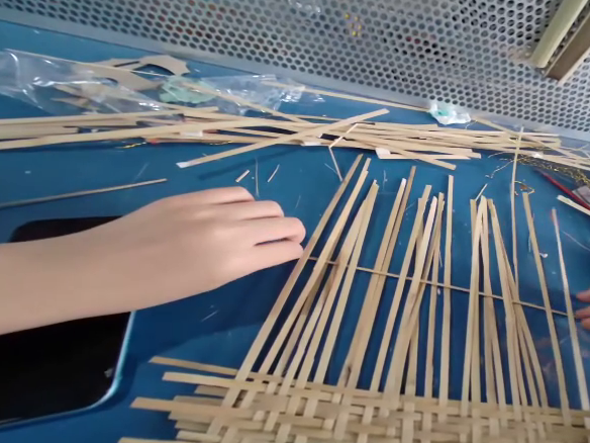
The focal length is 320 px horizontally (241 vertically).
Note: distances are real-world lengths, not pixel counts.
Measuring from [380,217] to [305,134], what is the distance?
149mm

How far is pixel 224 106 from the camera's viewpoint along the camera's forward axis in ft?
1.27

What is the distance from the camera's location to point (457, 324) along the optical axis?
0.668 ft

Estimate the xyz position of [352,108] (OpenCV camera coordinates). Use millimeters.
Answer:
(74, -199, 417)

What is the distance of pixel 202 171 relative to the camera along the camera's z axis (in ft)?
1.06

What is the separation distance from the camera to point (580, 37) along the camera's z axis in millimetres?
261

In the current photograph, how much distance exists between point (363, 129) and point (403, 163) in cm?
7.6

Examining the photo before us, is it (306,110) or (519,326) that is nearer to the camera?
(519,326)

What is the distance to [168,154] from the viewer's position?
13.27 inches

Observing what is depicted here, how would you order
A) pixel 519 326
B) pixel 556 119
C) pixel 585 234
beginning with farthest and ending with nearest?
pixel 556 119, pixel 585 234, pixel 519 326

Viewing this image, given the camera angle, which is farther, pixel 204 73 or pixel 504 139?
pixel 204 73

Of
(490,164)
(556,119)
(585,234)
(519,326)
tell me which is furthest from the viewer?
(556,119)

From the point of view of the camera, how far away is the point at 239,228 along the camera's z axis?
192 millimetres

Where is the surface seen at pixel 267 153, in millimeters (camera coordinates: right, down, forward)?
(-24, -89, 339)

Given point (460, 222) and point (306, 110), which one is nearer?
point (460, 222)

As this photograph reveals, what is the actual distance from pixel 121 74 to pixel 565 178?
53.5 cm

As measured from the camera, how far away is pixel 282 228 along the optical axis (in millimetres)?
209

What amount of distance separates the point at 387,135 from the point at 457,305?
261mm

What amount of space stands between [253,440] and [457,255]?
0.20 m

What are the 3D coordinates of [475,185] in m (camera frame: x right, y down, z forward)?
(0.192, -0.052, 0.306)

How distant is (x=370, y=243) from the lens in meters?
0.26

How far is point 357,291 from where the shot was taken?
230 millimetres

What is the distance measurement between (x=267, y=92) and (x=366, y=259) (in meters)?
0.30
